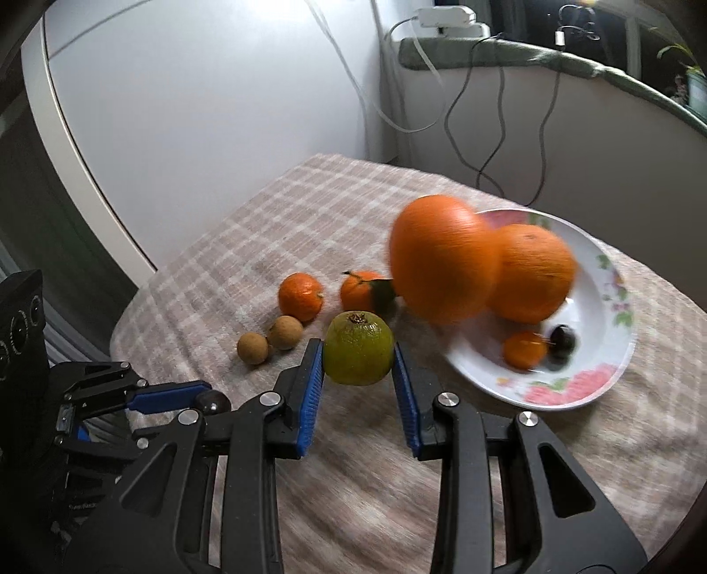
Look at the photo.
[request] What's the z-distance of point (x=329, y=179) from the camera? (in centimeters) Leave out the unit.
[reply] 38
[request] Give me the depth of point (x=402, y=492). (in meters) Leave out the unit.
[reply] 0.12
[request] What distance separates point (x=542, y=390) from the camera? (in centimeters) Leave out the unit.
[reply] 12
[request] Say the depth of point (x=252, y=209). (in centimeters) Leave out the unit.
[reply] 37
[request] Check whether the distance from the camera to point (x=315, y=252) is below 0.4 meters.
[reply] Yes.
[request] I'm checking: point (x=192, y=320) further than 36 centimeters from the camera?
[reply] No.
